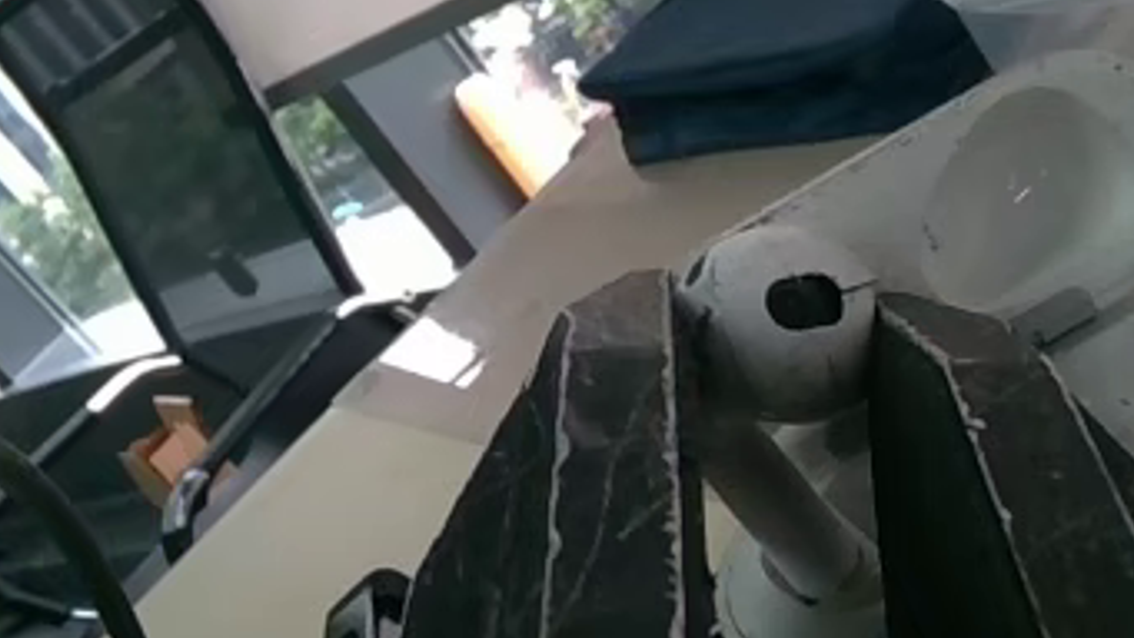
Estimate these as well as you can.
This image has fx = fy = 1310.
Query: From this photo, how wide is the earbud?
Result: 1.2 cm
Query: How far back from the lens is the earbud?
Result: 9.6 cm
